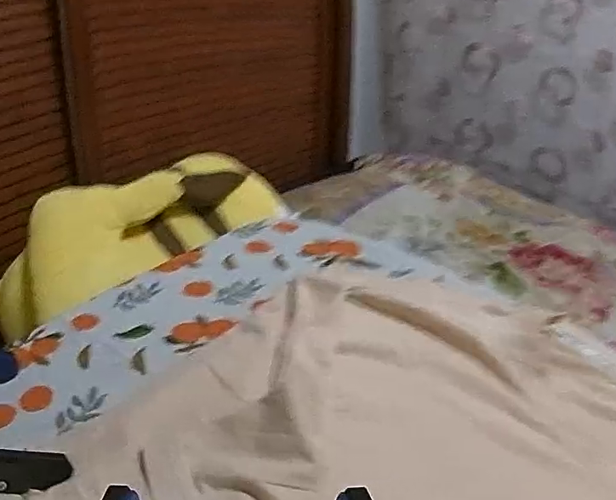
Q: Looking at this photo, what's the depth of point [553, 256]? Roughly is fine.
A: 81 cm
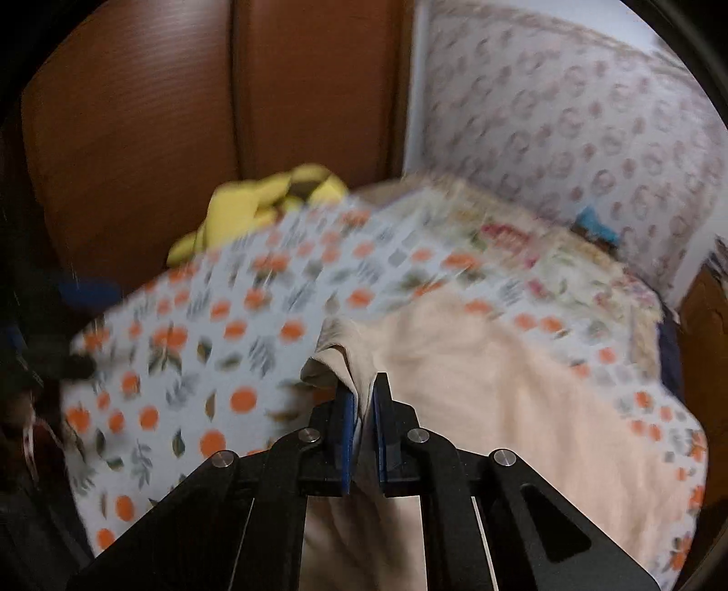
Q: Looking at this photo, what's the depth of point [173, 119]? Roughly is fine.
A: 50 cm
